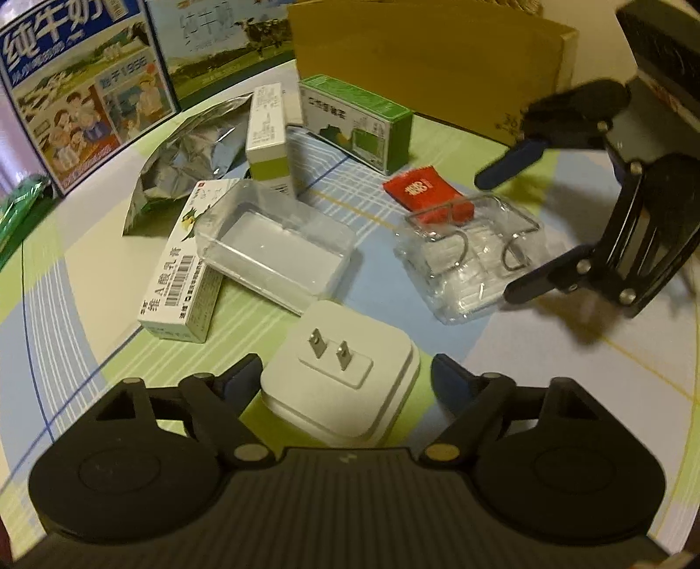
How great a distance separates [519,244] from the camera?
188 millimetres

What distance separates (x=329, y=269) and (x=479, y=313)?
90 mm

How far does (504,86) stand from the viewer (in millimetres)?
232

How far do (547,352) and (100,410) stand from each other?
0.649 ft

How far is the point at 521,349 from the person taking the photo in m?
0.156

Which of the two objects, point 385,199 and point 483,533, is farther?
point 385,199

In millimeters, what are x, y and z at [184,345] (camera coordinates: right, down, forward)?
(-99, 40, 178)

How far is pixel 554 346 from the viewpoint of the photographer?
15.4 centimetres

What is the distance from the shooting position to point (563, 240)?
7.82 inches

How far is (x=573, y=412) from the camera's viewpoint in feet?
0.235

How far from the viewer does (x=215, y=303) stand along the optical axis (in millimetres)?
196

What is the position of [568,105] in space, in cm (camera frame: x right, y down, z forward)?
(14.2, -11.2, 15.1)

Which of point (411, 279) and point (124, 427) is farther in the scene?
point (411, 279)

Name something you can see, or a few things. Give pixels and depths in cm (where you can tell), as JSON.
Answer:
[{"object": "white plug adapter", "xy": [350, 394], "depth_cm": 12.1}, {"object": "clear plastic box", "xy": [275, 250]}, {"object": "packet", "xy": [468, 263], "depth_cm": 18.3}, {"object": "plaid tablecloth", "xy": [65, 307]}, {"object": "silver foil bag", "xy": [183, 162], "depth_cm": 24.0}, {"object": "candy wrapper", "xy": [420, 193], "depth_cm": 21.3}]

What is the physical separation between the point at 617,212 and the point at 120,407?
0.208 metres

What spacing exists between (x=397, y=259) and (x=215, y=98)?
0.420 m

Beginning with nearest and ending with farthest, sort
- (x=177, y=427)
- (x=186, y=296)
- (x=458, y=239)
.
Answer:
(x=177, y=427)
(x=186, y=296)
(x=458, y=239)

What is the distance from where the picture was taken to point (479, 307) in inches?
6.74
